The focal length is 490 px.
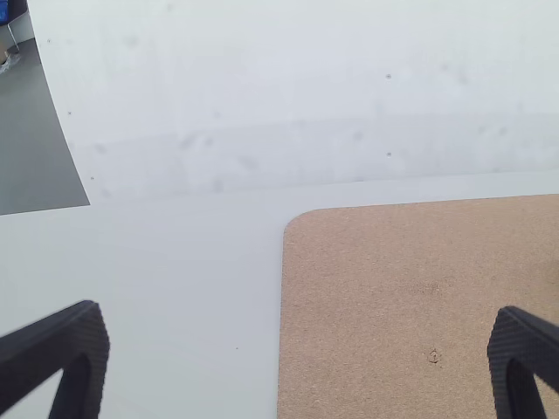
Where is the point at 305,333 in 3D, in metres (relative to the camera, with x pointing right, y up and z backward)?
(0.003, -0.093, -0.381)

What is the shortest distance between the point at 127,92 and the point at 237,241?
437 mm

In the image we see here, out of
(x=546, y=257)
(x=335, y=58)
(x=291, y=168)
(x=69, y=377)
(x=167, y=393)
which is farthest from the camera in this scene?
(x=291, y=168)

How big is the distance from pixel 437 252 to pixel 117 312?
30.4cm

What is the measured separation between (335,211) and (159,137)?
44.9 centimetres

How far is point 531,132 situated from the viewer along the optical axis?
0.791 meters

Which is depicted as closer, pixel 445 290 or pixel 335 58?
pixel 445 290

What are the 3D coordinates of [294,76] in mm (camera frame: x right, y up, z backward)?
(-10, 227, -744)

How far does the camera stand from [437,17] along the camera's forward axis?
0.669 m

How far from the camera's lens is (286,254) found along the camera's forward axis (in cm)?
45.2

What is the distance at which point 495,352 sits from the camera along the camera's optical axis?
0.096 m

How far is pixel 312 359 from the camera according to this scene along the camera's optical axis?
361 mm

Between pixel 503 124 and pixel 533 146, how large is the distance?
87 millimetres

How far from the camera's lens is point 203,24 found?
685mm

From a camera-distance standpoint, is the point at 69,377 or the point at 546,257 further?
the point at 546,257

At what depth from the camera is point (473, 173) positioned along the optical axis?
851mm

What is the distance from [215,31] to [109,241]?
0.382m

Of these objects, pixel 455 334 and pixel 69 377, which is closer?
pixel 69 377

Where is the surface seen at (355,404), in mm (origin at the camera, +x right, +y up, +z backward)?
(40, -136, -326)

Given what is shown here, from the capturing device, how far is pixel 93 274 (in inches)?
17.94

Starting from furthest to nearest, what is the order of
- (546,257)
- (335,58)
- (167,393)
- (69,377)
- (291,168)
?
(291,168)
(335,58)
(546,257)
(167,393)
(69,377)

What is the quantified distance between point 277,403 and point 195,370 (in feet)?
0.243

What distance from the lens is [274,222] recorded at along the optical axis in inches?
19.37
